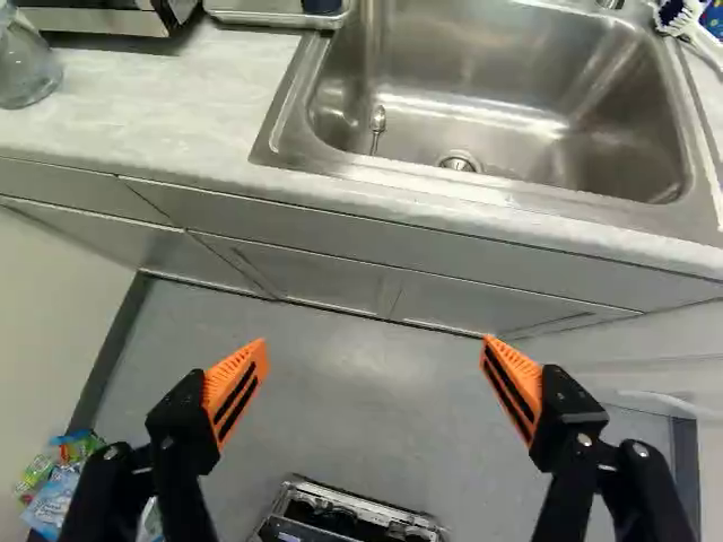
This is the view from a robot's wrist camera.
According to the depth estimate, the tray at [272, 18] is 40cm from the camera.
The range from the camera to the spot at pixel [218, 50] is 40cm.
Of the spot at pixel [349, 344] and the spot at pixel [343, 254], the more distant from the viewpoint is the spot at pixel [349, 344].
